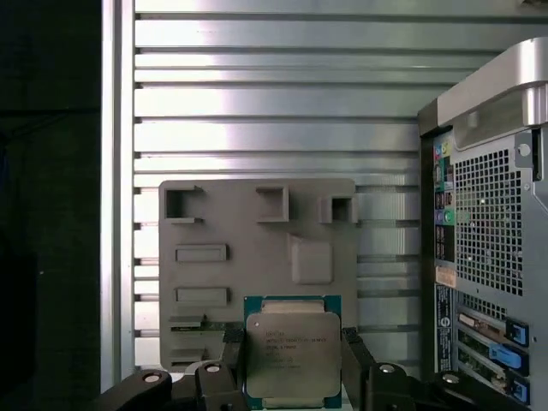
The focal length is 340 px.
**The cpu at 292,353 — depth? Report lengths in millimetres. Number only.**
150

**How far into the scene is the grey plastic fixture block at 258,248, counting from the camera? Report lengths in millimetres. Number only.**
375

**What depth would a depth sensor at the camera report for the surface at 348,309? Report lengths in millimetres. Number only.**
376

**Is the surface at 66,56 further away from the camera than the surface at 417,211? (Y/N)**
Y

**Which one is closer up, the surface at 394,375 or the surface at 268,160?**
surface at 394,375

